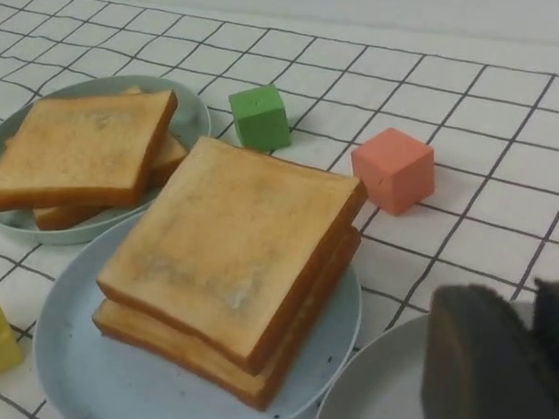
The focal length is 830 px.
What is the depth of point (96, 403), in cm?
45.4
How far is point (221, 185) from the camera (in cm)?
48.4
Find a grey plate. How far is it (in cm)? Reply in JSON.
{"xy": [192, 120], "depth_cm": 63.2}
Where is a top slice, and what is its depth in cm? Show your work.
Pixel: (214, 265)
Edge pixels: (176, 328), (278, 159)
Span in the image = √((278 - 176)² + (328 - 159)²) = 197 px
True span ≈ 11.3 cm
Depth = focal length · true span / span in the image = 830 · 11.3 / 197 = 47.6 cm
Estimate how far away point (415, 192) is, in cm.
51.7
